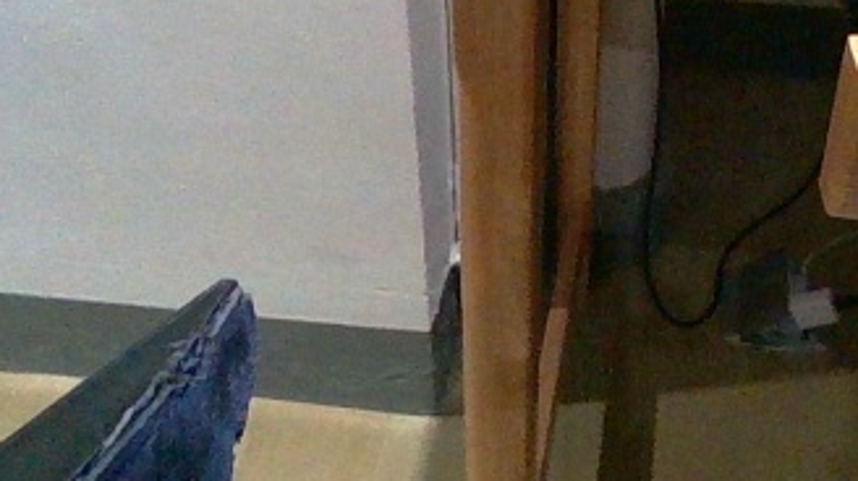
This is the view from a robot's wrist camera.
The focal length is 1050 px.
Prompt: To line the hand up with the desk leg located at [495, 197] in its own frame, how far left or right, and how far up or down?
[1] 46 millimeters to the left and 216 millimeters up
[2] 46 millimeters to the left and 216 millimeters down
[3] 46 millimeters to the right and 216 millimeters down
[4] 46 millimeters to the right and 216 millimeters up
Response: 2

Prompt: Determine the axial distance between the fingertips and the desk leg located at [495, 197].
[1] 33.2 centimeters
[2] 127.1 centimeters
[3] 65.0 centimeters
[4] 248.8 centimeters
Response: 1

